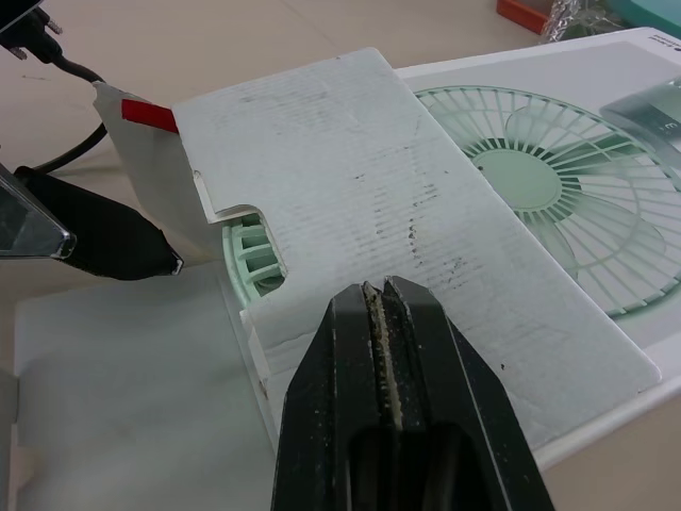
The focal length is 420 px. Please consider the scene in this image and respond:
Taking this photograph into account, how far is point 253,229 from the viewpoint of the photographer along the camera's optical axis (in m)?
0.12

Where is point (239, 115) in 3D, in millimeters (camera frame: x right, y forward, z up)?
(-35, 146, 49)

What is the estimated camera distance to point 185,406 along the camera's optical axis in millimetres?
160

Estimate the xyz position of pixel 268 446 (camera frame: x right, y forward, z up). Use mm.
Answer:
(-26, 152, -69)

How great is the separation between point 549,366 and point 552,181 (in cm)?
6.5

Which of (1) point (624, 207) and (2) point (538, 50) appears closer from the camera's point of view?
(1) point (624, 207)

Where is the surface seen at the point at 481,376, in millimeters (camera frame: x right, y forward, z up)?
(22, 65, -19)

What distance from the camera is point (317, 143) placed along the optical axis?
0.14 metres

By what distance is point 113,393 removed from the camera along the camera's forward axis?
6.38 inches

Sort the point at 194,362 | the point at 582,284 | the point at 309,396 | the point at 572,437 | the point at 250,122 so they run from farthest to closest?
the point at 194,362, the point at 250,122, the point at 582,284, the point at 572,437, the point at 309,396

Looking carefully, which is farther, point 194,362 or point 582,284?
point 194,362

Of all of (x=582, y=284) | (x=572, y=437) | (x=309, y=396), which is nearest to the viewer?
(x=309, y=396)

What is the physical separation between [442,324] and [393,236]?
41mm

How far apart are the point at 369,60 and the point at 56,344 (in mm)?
174

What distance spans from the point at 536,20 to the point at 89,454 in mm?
452

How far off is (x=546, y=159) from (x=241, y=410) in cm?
14.2

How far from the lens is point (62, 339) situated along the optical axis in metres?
0.17

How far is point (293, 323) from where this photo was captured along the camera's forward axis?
0.325 ft

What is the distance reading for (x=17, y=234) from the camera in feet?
0.33

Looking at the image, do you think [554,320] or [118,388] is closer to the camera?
[554,320]

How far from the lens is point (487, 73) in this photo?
0.17m

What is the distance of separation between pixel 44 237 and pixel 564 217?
0.456ft

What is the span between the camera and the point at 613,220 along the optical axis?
0.12 metres
